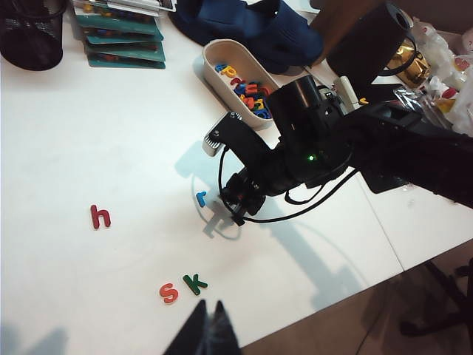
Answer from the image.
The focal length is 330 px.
Query: For alignment with the red letter at pixel (170, 293), would you move the gripper left or right?
Result: left
Query: how far forward must the claw go to be level with the red letter at pixel (170, 293)
(Unit: inches) Digits only.
Result: 9.6
